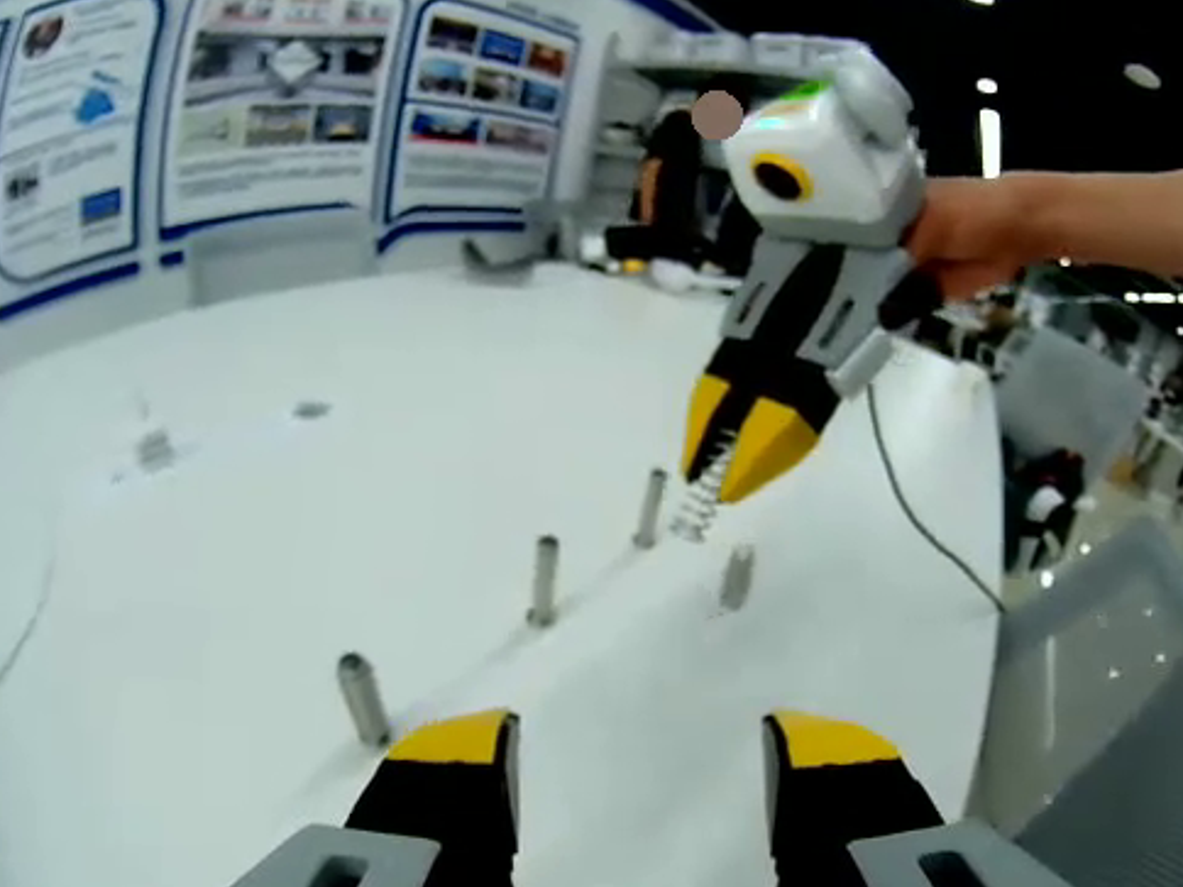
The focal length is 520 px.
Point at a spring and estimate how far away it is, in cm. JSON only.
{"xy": [697, 511], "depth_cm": 22.6}
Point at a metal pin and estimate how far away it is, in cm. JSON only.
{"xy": [360, 687], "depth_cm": 16.9}
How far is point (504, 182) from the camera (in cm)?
226.1
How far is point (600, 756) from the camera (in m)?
0.216
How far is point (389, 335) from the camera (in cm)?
64.5
